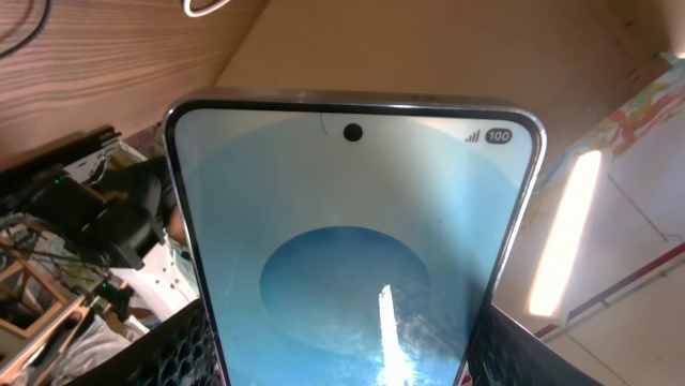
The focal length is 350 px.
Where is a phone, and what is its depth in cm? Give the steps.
Location: (353, 192)
Edges: (188, 238), (512, 238)
Apparent size = 512 - 188 = 324 px
Real size ≈ 7.0 cm
Distance = focal length * real size / apparent size = 350 * 7.0 / 324 = 7.6 cm
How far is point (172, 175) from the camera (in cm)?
6.9
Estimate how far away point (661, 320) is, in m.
2.05
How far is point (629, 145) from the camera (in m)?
2.23
